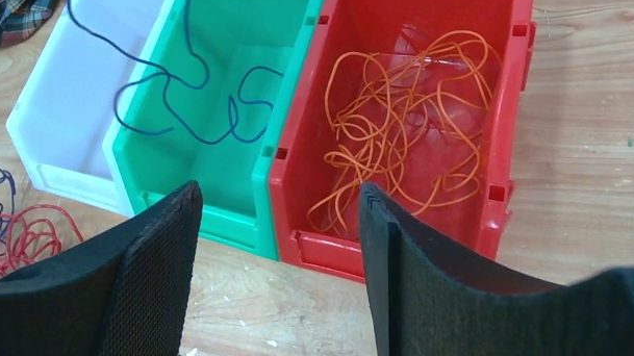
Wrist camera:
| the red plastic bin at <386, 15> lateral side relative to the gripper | right |
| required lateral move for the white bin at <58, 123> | left |
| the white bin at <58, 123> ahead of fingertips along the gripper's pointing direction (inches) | 7 |
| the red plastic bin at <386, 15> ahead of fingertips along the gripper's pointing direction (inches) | 7 |
